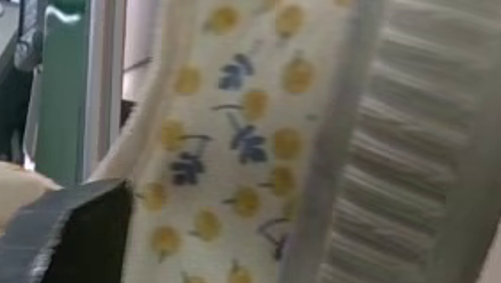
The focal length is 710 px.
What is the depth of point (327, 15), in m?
0.10
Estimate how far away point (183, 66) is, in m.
0.12
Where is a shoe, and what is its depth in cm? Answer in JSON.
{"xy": [320, 146], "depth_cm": 9.8}
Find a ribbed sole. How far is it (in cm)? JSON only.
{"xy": [459, 22], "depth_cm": 9.0}
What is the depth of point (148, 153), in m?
0.13
